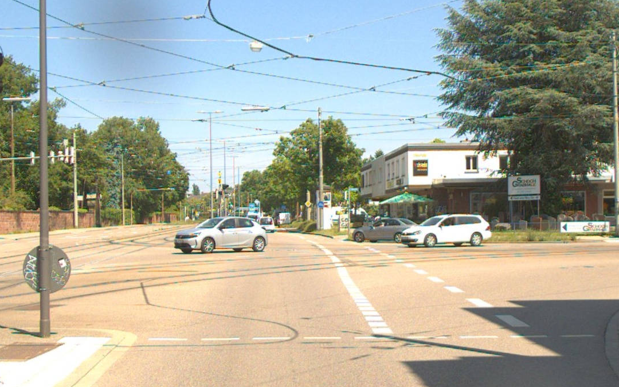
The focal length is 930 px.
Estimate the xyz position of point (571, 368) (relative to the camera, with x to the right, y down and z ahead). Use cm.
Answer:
(268, 170, 945)

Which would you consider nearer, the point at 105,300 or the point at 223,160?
the point at 105,300

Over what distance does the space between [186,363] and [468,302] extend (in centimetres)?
767

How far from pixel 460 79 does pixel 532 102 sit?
570 centimetres

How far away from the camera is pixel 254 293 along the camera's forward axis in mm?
18288

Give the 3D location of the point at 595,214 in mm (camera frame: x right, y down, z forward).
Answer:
(18404, 1283, 59875)

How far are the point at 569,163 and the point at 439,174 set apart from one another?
55.6 ft

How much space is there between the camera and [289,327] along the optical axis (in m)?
12.8

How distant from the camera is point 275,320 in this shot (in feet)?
44.9

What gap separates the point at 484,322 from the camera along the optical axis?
13271 mm

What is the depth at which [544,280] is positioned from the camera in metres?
21.2

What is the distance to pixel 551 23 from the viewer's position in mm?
61469

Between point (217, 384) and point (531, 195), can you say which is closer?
point (217, 384)

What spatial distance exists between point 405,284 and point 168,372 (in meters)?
11.7

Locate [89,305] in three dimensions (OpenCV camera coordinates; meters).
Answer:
(-3.80, 1.85, 15.86)

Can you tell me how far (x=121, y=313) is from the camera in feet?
48.2

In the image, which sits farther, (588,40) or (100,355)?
(588,40)

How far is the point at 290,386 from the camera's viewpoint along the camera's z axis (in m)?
8.45

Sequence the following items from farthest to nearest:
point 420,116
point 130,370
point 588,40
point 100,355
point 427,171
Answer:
point 427,171, point 588,40, point 420,116, point 100,355, point 130,370

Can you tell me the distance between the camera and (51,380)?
28.5ft

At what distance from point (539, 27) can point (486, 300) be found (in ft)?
158

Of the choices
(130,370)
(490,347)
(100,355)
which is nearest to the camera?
(130,370)

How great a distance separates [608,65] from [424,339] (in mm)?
52313
